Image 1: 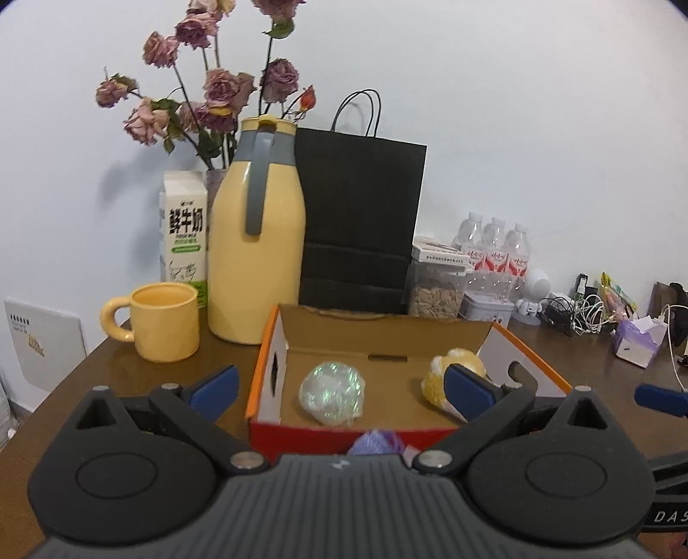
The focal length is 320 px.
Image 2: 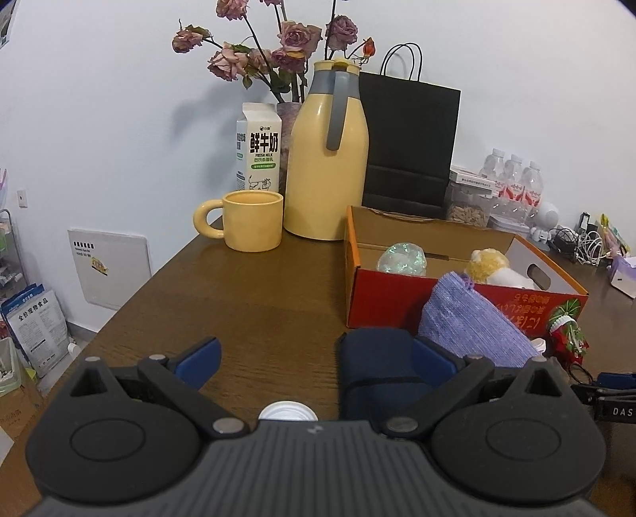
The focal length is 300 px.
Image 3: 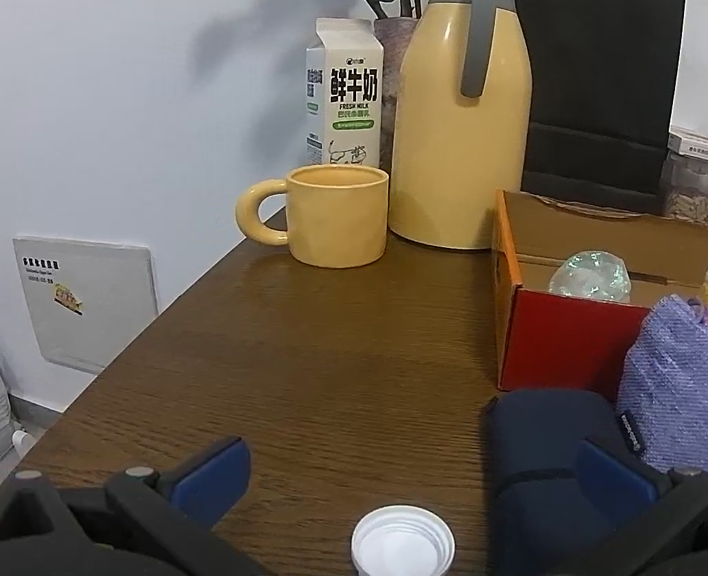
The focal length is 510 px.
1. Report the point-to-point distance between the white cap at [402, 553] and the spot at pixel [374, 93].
0.509 meters
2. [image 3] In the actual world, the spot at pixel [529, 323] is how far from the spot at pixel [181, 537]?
0.241 meters
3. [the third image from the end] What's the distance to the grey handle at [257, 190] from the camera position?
0.346 meters
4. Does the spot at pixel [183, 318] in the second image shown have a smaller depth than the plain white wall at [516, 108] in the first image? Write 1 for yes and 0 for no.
1
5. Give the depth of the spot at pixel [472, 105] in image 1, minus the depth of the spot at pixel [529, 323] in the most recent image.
0.312 meters
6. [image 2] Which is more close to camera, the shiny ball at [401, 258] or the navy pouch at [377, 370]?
The navy pouch
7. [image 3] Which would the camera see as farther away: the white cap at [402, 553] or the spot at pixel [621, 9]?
The spot at pixel [621, 9]
